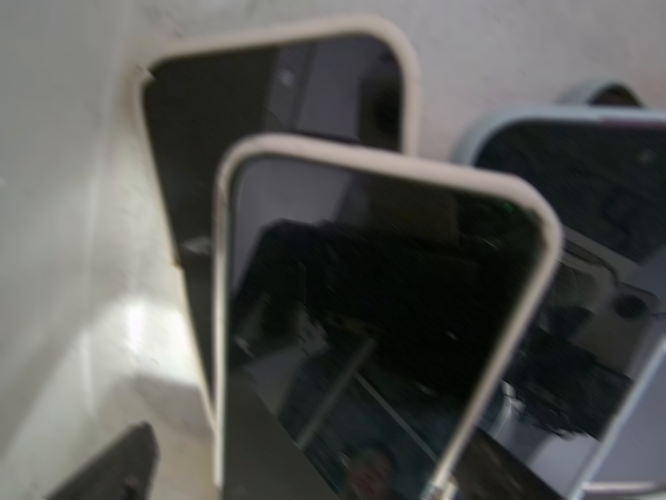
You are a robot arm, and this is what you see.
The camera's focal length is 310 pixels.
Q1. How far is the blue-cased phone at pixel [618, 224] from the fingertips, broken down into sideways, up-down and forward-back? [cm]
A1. 7.9 right; 6.1 up; 1.4 forward

